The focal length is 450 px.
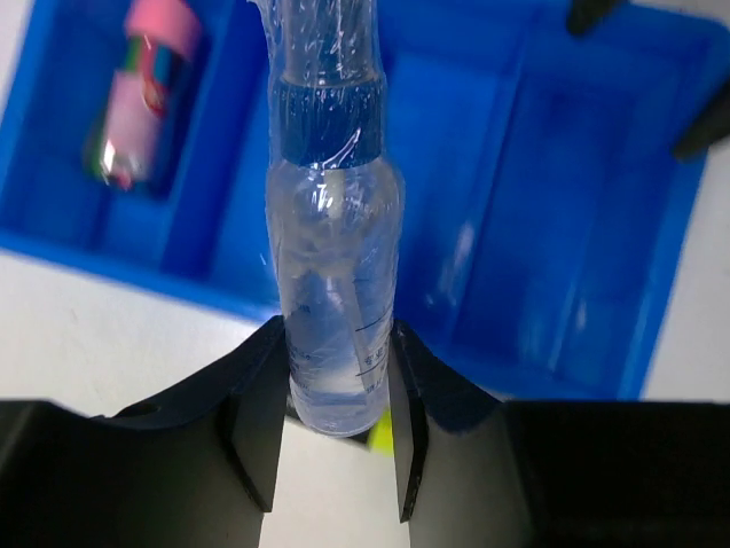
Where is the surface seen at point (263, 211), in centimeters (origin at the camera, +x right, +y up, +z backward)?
(-6.9, 4.2, -30.5)

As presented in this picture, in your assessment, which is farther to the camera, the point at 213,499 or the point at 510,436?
the point at 213,499

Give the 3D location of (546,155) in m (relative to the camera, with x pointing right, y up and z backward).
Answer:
(0.119, 0.078, -0.299)

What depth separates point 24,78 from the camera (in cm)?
22.8

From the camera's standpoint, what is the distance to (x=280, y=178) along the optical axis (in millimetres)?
100

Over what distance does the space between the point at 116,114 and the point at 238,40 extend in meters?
0.086

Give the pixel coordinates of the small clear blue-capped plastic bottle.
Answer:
(336,287)

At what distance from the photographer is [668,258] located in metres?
0.216

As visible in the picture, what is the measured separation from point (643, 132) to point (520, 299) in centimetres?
12.1

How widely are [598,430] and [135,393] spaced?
1.094 ft

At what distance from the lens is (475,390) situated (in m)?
0.087

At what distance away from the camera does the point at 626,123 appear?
0.950ft

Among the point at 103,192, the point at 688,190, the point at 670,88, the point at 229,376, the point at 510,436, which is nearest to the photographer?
the point at 510,436

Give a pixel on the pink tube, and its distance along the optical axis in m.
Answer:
(141, 95), 0.268 m

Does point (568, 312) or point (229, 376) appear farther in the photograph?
point (568, 312)

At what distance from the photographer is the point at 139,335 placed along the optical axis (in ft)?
1.011

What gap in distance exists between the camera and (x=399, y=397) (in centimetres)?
10.1

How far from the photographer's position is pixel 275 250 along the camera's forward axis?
110 millimetres

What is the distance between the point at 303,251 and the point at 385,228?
2.0 centimetres
